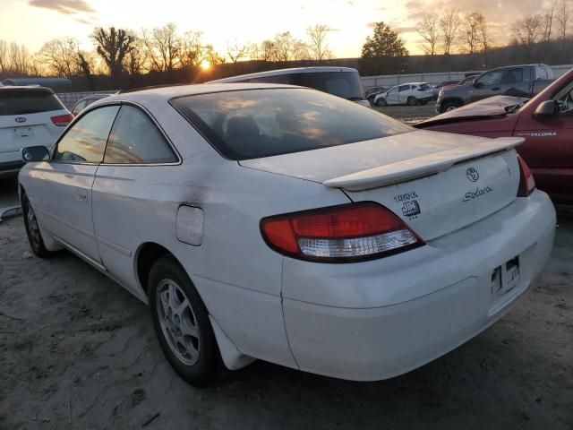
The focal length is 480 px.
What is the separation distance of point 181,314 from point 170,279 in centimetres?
19

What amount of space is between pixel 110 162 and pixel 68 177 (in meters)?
0.67

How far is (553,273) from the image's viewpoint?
3.63 metres

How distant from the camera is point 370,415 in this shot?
224 cm

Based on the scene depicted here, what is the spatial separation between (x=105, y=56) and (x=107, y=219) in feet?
226

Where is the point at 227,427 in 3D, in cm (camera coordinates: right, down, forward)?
(-27, 97, 221)

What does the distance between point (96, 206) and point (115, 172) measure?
31cm

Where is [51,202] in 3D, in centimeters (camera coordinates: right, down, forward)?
(-187, -10, 385)

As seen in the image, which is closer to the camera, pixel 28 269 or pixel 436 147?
pixel 436 147

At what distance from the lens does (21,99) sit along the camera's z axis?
7.51 m

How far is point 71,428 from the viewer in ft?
7.54

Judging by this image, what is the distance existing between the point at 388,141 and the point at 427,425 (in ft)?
4.49

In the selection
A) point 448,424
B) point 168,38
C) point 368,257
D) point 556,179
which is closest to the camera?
point 368,257

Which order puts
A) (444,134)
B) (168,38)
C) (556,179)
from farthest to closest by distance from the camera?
(168,38) > (556,179) > (444,134)

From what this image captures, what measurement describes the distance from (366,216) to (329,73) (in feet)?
24.0

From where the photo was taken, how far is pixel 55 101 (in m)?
7.88

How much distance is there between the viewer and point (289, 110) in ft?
9.38

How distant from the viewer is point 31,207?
4.54 m

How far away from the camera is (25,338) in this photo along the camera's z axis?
321cm

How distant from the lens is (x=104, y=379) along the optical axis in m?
2.67

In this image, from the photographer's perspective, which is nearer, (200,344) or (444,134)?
(200,344)

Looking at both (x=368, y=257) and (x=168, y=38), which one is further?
(x=168, y=38)

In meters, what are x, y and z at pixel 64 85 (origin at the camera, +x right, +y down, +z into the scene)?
(-23.95, -13.98, 52.22)
